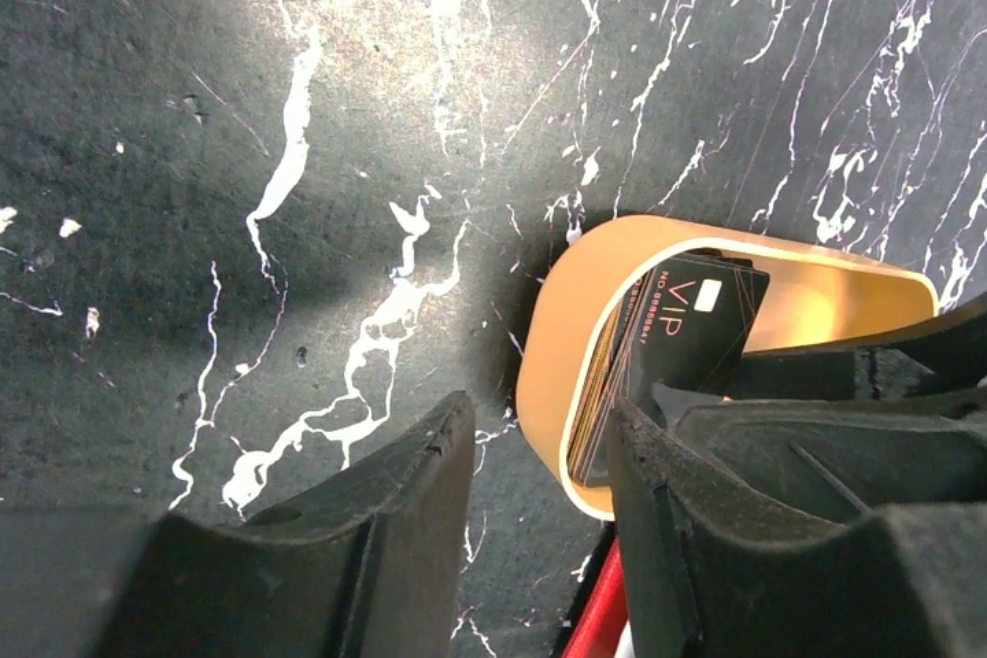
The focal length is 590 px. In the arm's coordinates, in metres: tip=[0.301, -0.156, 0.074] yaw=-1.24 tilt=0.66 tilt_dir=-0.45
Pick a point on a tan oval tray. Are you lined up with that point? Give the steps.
Tan oval tray: at (842, 295)
Where the gripper would land if lowered straight down: (454, 323)
Offset right in the picture: about 0.188 m
Offset up in the picture: about -0.019 m (measured parallel to the ground, though from here the point appears above the landing spot)
Picture right, in the arm's axes = (cos(yaw), sin(yaw)) = (cos(-1.24), sin(-1.24)) = (0.325, -0.946)
Picture up, in the arm's axes = (-sin(yaw), cos(yaw)) = (0.946, 0.325)
Move = offset right * picture right + offset up * picture up = 0.188 * (0.325, -0.946) + (-0.019) * (0.946, 0.325) = (0.043, -0.184) m
Target = tip + move = (0.301, -0.156) + (0.043, -0.184) = (0.344, -0.340) m
Distance to move = sqrt(0.043^2 + (-0.184)^2) = 0.189 m
Lined up (within 0.02 m)? 0.189 >= 0.02, so no
